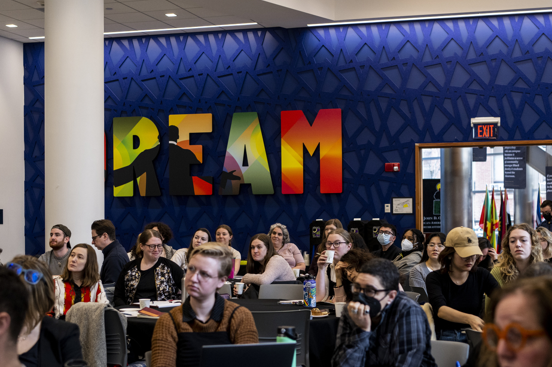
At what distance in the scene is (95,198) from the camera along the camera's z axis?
8.52 m

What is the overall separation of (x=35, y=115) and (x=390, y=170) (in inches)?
248

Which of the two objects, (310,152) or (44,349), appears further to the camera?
(310,152)

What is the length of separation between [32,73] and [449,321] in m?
10.4

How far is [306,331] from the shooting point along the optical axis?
4764 mm

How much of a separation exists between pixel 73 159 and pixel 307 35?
4.61 metres

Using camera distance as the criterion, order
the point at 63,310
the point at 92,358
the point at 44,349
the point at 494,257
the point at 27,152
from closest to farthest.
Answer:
the point at 44,349 < the point at 92,358 < the point at 63,310 < the point at 494,257 < the point at 27,152

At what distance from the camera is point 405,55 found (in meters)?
11.0

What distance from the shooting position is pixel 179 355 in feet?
10.4

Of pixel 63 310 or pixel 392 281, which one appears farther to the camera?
pixel 63 310

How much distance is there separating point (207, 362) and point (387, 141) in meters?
8.82

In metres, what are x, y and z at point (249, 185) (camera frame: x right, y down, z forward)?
(-0.42, 0.03, 11.82)

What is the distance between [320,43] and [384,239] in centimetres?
399

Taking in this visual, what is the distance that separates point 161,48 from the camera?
12.3 m

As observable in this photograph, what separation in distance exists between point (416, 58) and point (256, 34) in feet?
8.41

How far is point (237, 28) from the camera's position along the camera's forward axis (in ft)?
38.4

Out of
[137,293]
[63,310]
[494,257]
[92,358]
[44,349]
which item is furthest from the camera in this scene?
[494,257]

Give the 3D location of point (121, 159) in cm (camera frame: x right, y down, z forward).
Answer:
(-255, -40, 1242)

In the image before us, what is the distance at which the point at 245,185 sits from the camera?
11842mm

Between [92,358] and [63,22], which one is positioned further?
[63,22]

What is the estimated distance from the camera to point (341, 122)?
11.3 m

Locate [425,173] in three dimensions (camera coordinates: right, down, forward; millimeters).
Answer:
(2201, -146, 10863)

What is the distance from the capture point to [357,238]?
6972 millimetres
